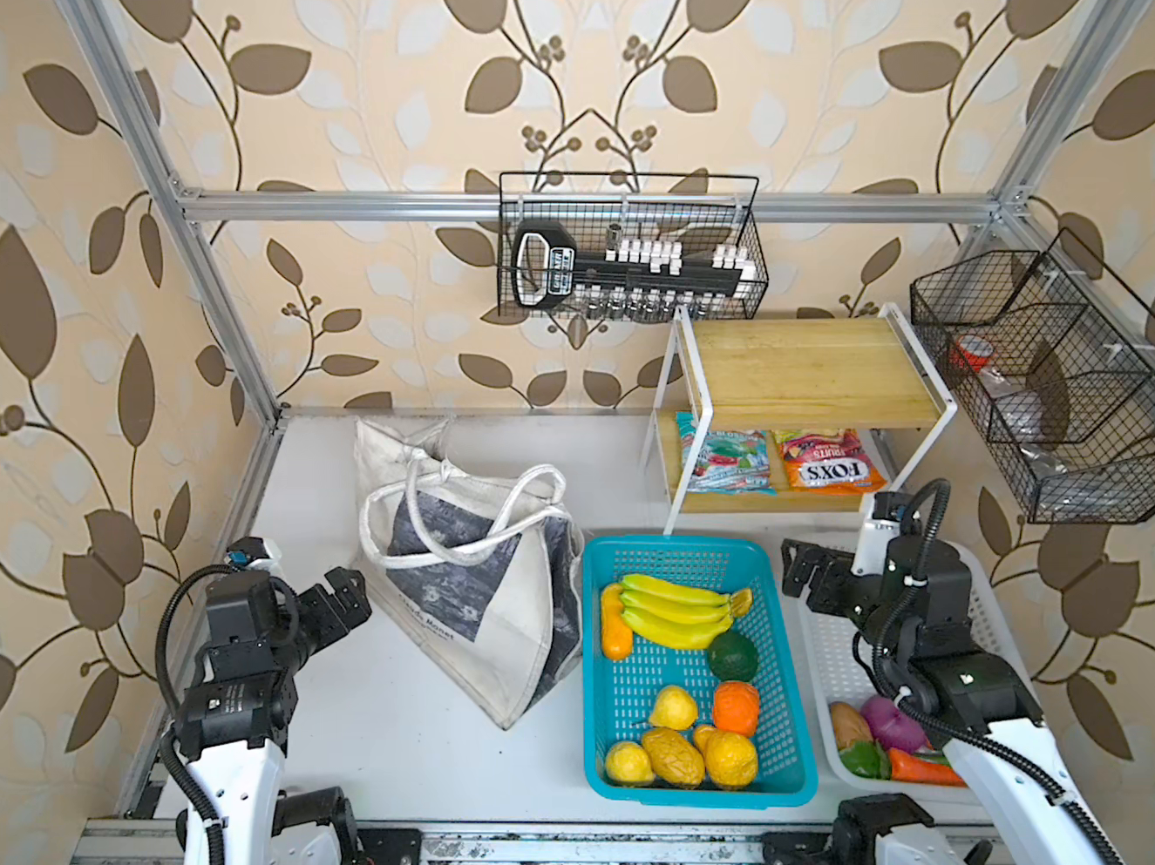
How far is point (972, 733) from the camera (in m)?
0.497
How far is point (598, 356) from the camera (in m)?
1.157
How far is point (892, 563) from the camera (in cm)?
56.9
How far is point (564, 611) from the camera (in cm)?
85.2
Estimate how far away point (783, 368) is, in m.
0.824
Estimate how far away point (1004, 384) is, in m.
0.834
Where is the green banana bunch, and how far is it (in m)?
(662, 611), 0.916 m
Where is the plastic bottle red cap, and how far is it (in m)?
(1015, 409), 0.726 m
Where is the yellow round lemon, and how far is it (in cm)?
(731, 757), 77.5 cm
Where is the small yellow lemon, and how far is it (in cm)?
(627, 762), 78.1 cm
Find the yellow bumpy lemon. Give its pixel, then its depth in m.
(671, 753), 0.791 m
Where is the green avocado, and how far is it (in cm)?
(732, 656), 85.4 cm
